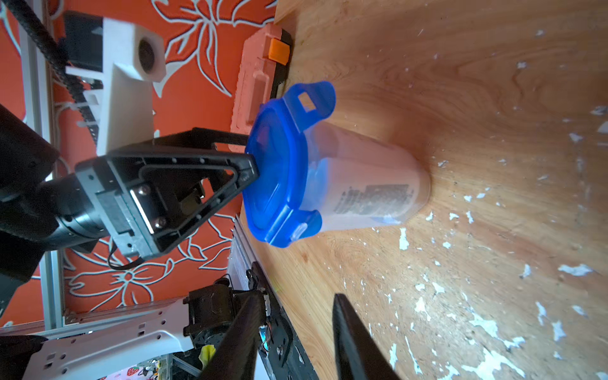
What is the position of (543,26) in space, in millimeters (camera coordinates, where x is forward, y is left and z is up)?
(137, -159, 95)

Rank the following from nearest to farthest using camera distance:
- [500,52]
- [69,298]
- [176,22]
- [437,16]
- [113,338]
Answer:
1. [500,52]
2. [437,16]
3. [113,338]
4. [176,22]
5. [69,298]

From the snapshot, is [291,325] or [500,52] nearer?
[500,52]

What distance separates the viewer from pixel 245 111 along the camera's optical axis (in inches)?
19.02

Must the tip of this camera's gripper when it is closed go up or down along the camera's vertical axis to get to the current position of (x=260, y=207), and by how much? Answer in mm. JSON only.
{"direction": "up", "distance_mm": 37}

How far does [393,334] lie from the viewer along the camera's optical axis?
208mm

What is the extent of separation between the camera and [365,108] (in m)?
0.259

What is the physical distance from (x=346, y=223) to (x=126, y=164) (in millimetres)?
150

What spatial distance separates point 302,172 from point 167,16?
56.7cm

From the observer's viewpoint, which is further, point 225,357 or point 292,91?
point 292,91

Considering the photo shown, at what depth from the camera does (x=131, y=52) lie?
142 millimetres

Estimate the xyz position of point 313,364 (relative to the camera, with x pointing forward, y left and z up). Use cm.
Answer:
(30.7, -2.3, -24.1)

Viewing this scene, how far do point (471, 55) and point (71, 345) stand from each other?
1.820ft

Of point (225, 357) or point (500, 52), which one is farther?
point (500, 52)

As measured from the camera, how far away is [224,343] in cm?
7.0

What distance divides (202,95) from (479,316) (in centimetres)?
62.0

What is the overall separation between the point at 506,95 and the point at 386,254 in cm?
15.5

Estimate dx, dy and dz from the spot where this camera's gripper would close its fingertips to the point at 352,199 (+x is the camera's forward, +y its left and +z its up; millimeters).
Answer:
(43, -36, 42)

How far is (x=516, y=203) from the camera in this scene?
141 millimetres

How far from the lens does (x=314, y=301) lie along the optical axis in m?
0.315

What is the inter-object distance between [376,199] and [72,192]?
24.0 centimetres

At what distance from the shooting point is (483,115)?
0.525 feet

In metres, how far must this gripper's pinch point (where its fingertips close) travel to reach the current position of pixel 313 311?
0.253

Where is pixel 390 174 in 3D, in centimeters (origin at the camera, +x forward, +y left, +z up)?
(15.5, -6.8, 0.8)

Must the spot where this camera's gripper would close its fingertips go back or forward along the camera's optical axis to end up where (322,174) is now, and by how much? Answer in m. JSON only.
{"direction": "forward", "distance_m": 0.026}

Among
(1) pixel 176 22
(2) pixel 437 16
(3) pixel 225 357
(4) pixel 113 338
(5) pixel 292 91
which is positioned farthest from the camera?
(1) pixel 176 22

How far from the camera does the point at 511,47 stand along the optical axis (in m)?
0.149
